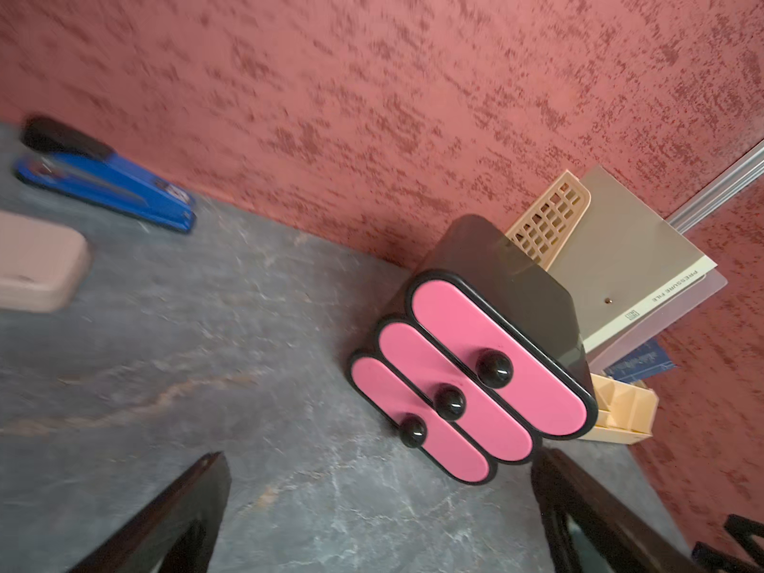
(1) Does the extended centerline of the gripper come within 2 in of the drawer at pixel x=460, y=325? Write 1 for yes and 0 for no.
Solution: 0
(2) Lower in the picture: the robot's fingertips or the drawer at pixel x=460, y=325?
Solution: The robot's fingertips.
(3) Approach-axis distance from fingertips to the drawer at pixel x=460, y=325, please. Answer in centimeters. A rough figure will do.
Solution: 17 cm.
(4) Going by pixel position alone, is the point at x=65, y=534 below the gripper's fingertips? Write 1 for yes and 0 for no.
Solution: 1.
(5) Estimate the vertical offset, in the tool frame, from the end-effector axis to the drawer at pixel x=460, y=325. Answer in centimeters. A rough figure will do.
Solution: Down by 7 cm.
